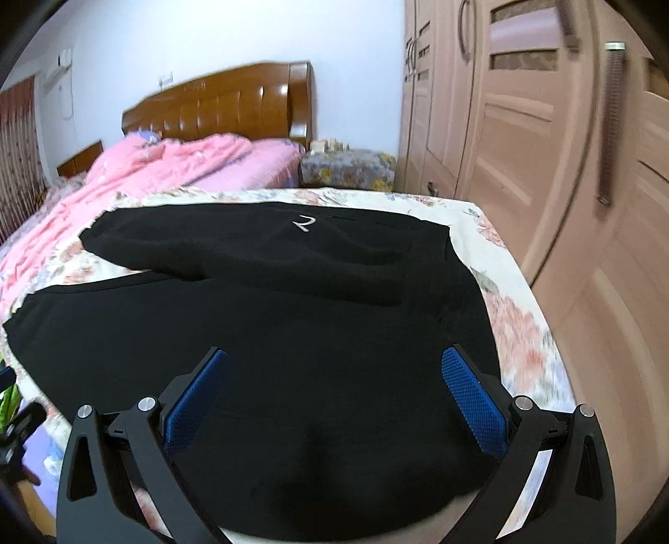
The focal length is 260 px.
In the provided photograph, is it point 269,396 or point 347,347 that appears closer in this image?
point 269,396

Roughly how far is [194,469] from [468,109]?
31.97 inches

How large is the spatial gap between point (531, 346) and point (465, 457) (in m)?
0.152

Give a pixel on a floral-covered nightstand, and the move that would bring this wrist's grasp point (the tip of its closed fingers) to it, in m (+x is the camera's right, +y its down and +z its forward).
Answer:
(347, 168), offset (0.061, -0.646, 1.222)

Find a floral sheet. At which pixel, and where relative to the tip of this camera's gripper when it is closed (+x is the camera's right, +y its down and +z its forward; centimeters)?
(514, 318), offset (20.6, 1.1, 11.7)

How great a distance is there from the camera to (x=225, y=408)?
0.568 feet

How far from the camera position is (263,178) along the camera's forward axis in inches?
39.35

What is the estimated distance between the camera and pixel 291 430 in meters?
0.165

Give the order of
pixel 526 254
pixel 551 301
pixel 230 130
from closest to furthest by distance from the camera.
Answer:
1. pixel 551 301
2. pixel 526 254
3. pixel 230 130

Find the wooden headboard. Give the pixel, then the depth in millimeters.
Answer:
(222,103), 1355 millimeters

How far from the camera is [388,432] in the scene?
0.540 feet

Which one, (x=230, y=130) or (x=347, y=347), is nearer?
(x=347, y=347)

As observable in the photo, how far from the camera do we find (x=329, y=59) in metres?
1.224

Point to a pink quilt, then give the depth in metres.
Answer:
[176, 168], 0.959 metres

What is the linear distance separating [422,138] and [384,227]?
85.6 cm

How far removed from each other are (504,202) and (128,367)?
602 mm

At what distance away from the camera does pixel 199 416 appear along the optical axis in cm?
7.6

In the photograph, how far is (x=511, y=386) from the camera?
0.186 m

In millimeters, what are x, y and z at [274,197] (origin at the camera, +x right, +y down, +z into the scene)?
(-120, -154, 472)

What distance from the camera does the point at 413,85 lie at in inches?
40.88

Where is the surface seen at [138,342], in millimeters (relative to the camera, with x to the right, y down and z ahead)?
(-208, 68, 207)
